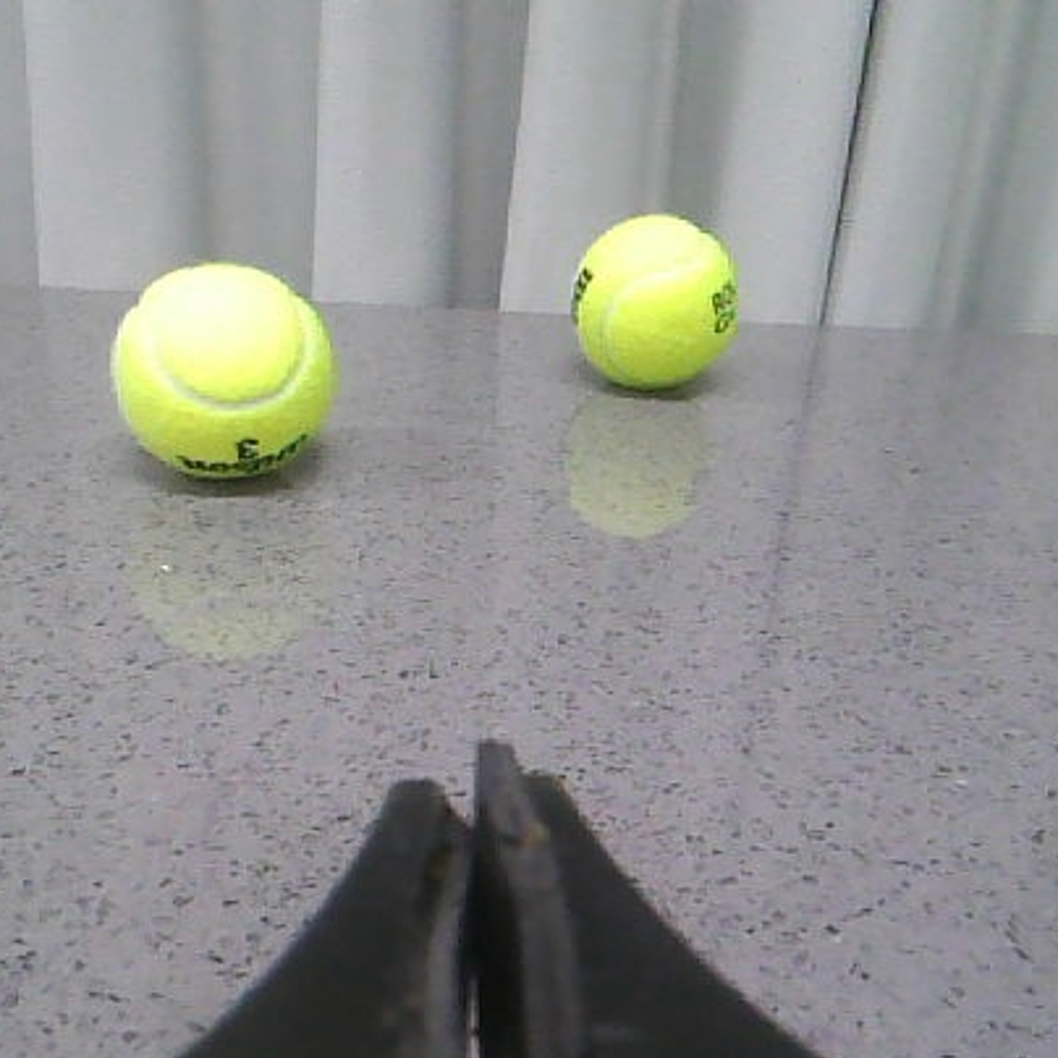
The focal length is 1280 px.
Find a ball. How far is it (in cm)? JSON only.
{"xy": [223, 378], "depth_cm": 37.5}
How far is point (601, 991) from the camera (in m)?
0.081
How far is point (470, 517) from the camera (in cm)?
39.5
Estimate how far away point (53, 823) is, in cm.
24.8
